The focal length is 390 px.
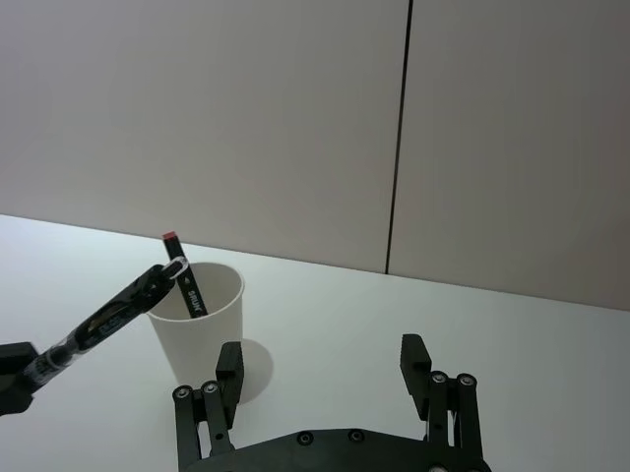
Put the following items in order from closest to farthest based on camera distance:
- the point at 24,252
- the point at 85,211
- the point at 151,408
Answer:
the point at 151,408, the point at 24,252, the point at 85,211

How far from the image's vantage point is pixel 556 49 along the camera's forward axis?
37.6 centimetres

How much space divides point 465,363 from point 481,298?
0.123m

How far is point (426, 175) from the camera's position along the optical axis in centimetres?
47.6

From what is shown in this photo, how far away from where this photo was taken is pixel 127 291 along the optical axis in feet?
0.492

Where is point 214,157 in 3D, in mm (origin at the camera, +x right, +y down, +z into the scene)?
(-140, -112, 550)

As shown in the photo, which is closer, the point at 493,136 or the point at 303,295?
the point at 493,136

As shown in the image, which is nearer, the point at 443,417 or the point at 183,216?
the point at 443,417

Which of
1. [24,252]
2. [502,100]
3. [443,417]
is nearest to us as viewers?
[443,417]

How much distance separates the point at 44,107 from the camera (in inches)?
23.03

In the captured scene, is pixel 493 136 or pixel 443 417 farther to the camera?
pixel 493 136

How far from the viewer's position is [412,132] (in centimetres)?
45.6

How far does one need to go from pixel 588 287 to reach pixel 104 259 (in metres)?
0.683

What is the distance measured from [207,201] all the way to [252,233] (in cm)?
8.4

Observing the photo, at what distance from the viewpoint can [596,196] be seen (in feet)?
1.410

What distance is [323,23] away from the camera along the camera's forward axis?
0.426 metres

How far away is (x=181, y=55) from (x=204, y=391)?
18.49 inches

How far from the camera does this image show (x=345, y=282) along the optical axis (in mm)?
548

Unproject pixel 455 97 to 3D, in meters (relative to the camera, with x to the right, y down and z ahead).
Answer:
(0.157, -0.153, 0.424)

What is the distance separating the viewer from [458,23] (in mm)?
390

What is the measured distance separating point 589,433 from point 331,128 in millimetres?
412

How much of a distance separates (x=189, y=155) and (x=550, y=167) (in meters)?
0.465

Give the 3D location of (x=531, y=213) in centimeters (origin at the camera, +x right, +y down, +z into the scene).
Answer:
(26.1, -2.7, 46.1)
